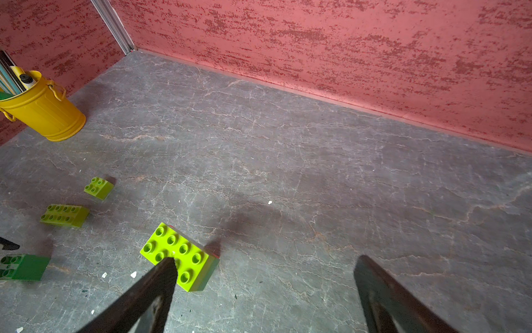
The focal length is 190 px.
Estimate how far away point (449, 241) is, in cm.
29.0
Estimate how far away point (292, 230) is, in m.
0.314
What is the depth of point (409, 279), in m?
0.269
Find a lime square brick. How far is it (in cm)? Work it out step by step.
Position in the image: (99, 187)
Opposite edges: (89, 183), (108, 192)
Apparent size = √((108 − 89)² + (192 − 183)²) = 21 px
Actual size ≈ 3.9 cm
Distance = focal length × actual size / apparent size = 190 × 3.9 / 21 = 35.3 cm
